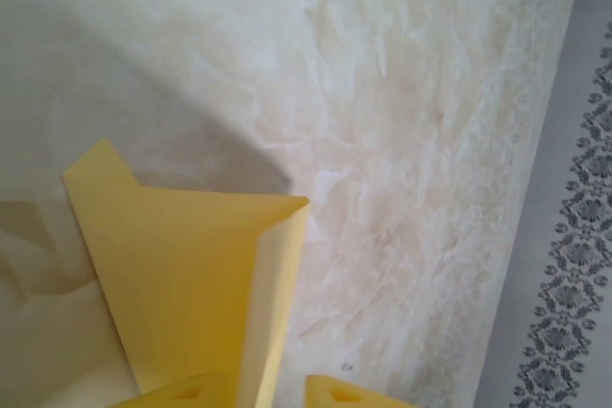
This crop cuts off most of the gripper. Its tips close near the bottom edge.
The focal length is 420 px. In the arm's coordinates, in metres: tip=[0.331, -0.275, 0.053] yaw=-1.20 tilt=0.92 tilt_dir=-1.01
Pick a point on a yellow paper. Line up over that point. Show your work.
Yellow paper: pixel (198, 266)
Going straight down, the gripper lands at: (180, 350)
Gap right in the image ~ 0.006 m
Gap up in the image ~ 0.022 m
Image right, in the arm's axes = (cos(yaw), sin(yaw)) = (cos(-1.20), sin(-1.20)) = (0.362, -0.932)
Image up, in the arm's axes = (-sin(yaw), cos(yaw)) = (0.932, 0.362)
Move = gap right * image right + gap up * image up = 0.006 * (0.362, -0.932) + 0.022 * (0.932, 0.362) = (0.023, 0.002) m
New position = tip + move = (0.331, -0.275) + (0.023, 0.002) = (0.354, -0.273) m
Distance to move = sqrt(0.023**2 + 0.002**2) = 0.023 m
Lined up before moving (within 0.02 m)? 0.023 >= 0.02, so no
